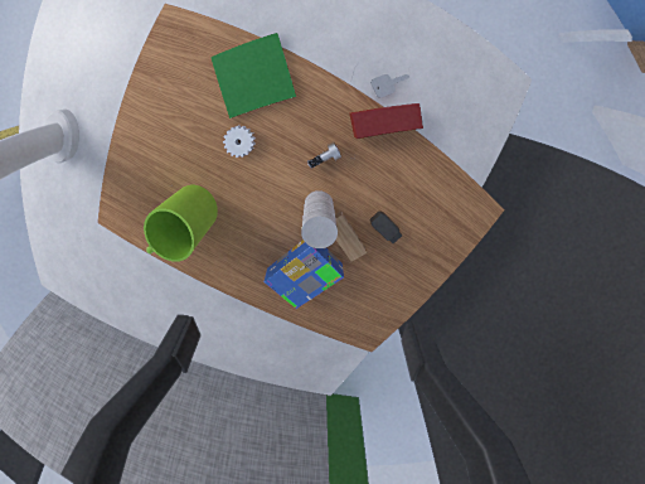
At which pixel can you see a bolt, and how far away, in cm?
(325, 155), 30.5 cm

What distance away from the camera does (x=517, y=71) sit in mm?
254

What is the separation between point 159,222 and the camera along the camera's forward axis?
0.30 meters

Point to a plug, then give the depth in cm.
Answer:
(386,227), 35.4 cm

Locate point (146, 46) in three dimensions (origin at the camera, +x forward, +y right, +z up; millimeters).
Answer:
(232, -232, 259)

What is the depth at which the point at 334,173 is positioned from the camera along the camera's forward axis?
1.092ft

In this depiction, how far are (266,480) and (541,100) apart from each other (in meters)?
1.89

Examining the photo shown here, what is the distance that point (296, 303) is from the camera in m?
0.39

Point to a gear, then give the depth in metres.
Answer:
(236, 145), 0.299 metres

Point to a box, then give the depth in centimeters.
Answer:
(304, 274), 36.3 centimeters

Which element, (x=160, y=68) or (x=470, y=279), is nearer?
(x=160, y=68)

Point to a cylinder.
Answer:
[319,221]

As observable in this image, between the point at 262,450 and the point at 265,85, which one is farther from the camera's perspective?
the point at 262,450

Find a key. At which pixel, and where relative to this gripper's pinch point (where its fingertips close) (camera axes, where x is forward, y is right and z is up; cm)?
[386,85], offset (16.5, 8.7, 22.7)

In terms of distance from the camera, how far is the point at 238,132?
0.29 m

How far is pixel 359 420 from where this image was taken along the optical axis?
1921 mm

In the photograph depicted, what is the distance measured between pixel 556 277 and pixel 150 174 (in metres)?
0.76

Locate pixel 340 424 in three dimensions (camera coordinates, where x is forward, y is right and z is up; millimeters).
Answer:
(1838, 149, -1488)

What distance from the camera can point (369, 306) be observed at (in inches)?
17.51

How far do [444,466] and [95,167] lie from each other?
0.98 m

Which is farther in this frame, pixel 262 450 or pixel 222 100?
pixel 262 450

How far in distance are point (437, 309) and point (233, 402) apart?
64.7 cm

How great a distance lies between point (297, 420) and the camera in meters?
0.56
